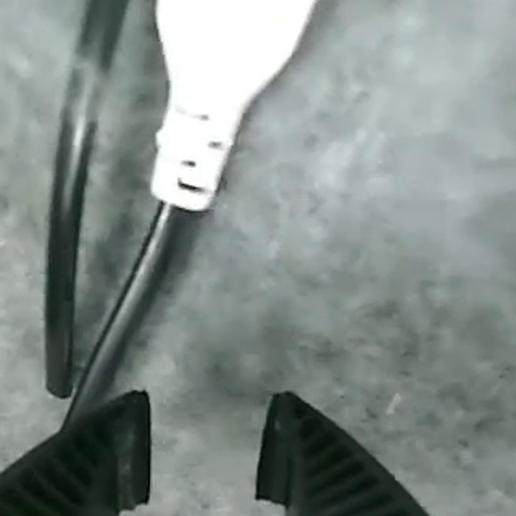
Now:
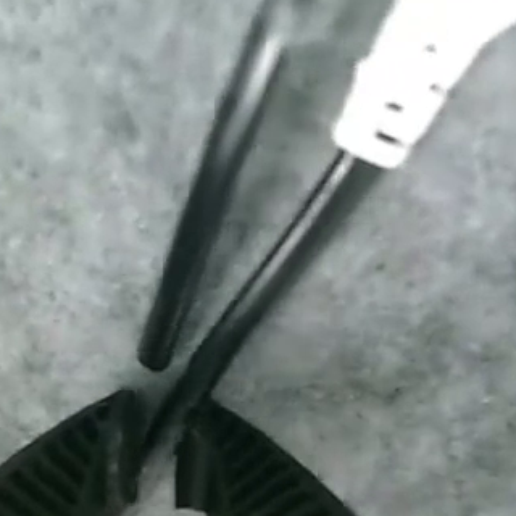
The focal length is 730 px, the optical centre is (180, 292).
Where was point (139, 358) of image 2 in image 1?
[48, 389]
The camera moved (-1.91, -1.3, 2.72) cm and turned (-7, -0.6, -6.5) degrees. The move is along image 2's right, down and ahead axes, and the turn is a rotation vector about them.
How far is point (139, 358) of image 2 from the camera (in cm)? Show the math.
Match in image 1: (48, 389)
Lens distortion: small
With the camera's turn undone = (48, 389) rotated by (7, 0.6, 6.5) degrees = (52, 284)
Parallax in x = 52 − 139 = -87 px
Pixels from centre = 52 − 180 = -128 px
Depth = (focal length × move right − pixels from centre × move ahead) / parallax = (730 × (-1.91) − (-128) × 2.72) / (-87) = (-1394.3 − (-348.16)) / (-87) = -1046.14 / (-87) = 12.0 cm
